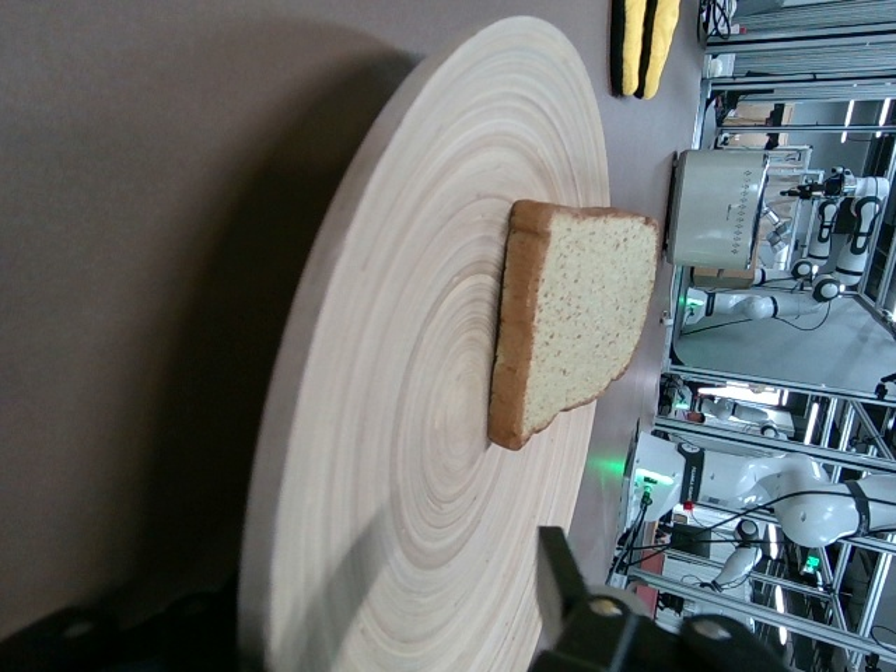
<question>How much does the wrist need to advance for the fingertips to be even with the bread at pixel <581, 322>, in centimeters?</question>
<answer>12 cm</answer>
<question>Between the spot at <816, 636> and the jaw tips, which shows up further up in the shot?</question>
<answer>the jaw tips</answer>
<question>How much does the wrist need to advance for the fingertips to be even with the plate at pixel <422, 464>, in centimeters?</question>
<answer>4 cm</answer>
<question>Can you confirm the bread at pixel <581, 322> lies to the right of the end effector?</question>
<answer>yes</answer>
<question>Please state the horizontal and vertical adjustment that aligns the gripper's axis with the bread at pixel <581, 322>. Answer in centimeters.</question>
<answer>right by 8 cm, up by 6 cm</answer>
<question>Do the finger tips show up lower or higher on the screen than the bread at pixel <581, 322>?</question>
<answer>lower</answer>
